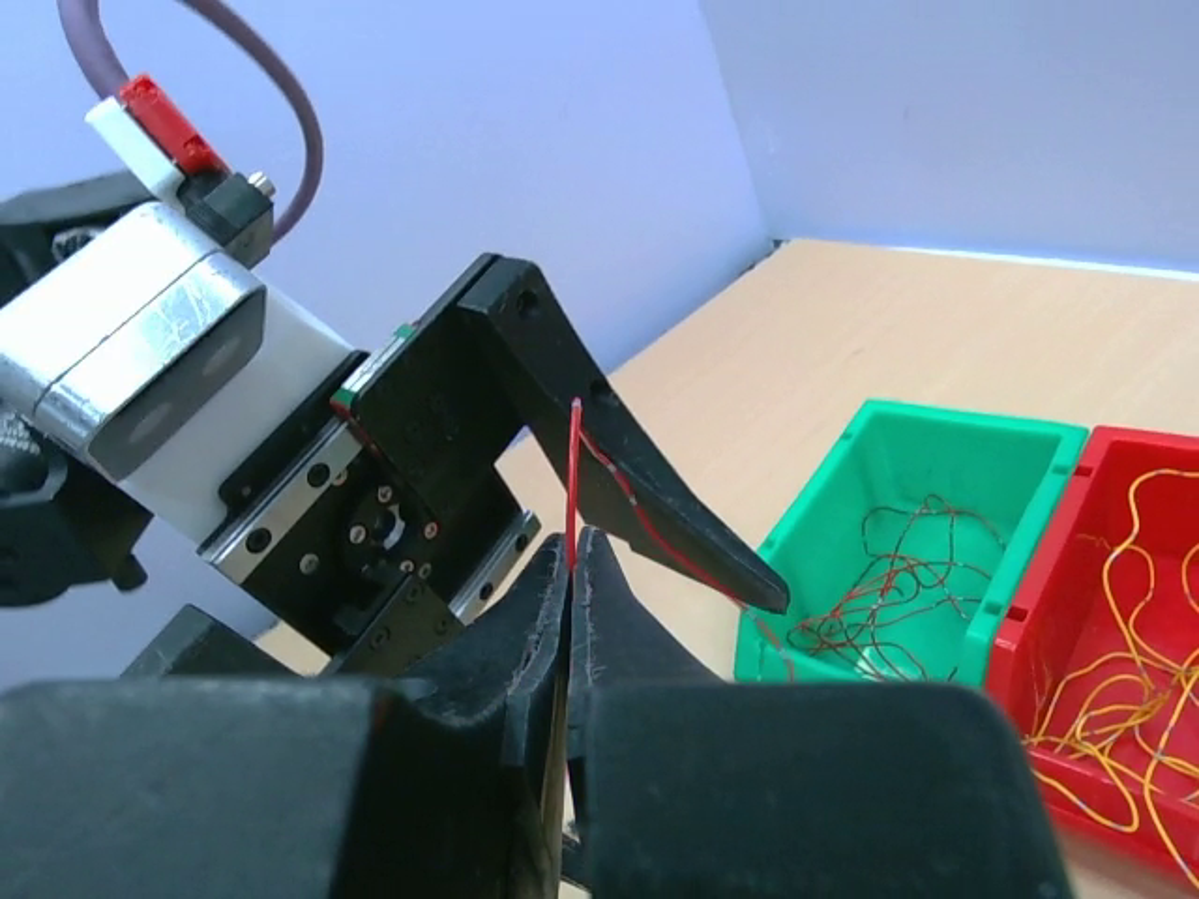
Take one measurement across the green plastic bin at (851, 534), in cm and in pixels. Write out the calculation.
Real size ≈ 11.7 cm
Edge pixels: (793, 503), (1010, 596)
Size in the image = √((1010 - 793)² + (596 - 503)²) = 236 px
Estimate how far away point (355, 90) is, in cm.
60.8
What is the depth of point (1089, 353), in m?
0.514
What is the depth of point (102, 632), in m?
0.639
